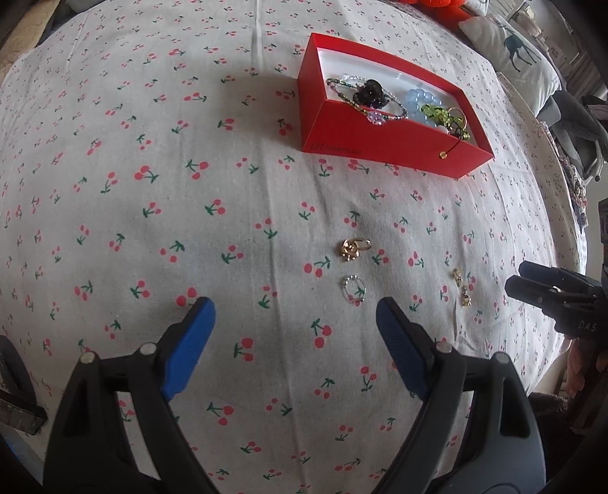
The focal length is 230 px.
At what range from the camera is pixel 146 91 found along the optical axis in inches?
5.69

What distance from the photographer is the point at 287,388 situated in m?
0.114

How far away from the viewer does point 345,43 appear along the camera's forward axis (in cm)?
14.3

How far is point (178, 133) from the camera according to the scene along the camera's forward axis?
141mm

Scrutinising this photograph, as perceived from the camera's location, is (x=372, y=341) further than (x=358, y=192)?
No

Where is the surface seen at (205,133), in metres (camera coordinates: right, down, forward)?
(-0.062, -0.075, 0.145)

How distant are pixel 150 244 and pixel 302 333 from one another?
0.103 metres

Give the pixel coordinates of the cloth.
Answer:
(152, 227)

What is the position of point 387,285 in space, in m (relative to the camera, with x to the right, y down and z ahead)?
(0.065, 0.032, 0.151)

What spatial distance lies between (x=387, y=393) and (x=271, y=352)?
3.38 inches

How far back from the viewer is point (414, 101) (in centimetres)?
15.7

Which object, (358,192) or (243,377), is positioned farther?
(358,192)

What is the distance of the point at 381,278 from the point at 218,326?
10.9cm

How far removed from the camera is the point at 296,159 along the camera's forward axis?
0.531 feet

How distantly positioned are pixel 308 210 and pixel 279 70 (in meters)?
0.147

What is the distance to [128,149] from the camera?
0.423 feet

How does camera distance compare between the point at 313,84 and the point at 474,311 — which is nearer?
the point at 313,84

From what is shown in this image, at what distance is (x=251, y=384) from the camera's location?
0.366 ft
